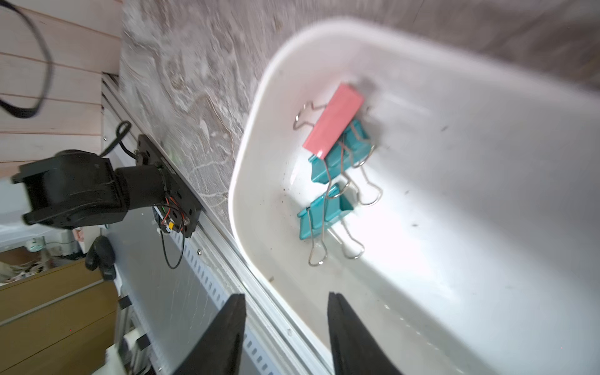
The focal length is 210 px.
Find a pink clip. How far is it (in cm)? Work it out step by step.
Pixel: (342, 107)
Edges: (321, 113), (344, 128)
Apparent span = √((344 − 321)² + (128 − 113)²) = 27 px
True span ≈ 1.9 cm
Depth = focal length × true span ÷ apparent span = 210 × 1.9 ÷ 27 = 14.8 cm
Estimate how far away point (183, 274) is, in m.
0.39
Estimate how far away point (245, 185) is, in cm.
16.4
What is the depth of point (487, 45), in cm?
11.8
